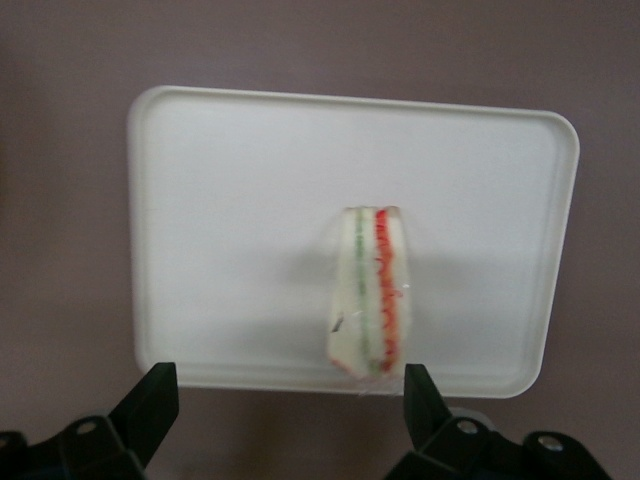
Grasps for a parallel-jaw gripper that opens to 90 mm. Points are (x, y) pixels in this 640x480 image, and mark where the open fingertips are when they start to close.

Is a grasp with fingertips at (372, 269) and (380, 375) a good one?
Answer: No

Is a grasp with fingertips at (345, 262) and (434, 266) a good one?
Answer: No

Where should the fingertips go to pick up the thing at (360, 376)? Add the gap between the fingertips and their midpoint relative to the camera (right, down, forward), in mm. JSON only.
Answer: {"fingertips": [[325, 313], [421, 330]], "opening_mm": 74, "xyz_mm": [39, 58, 294]}

